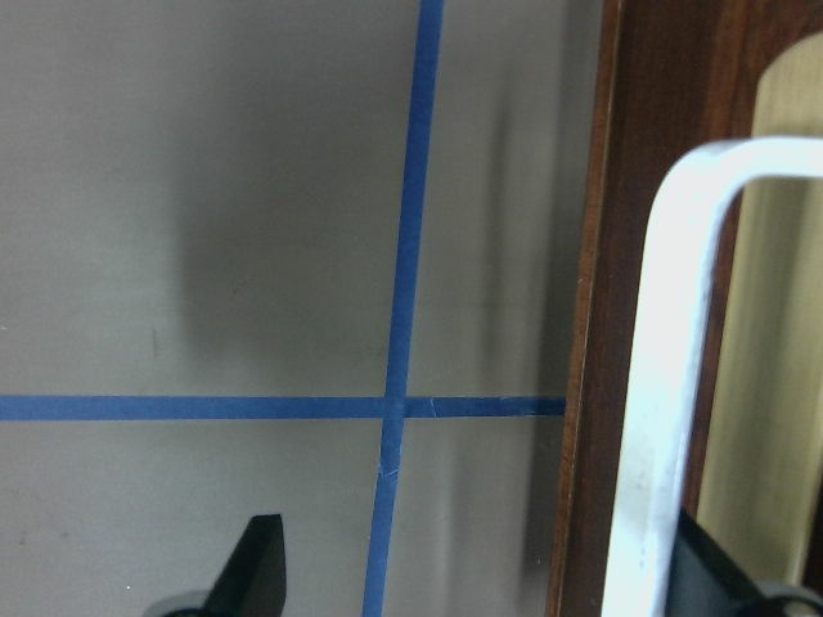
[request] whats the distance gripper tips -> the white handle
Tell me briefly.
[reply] 104 millimeters, roughly.
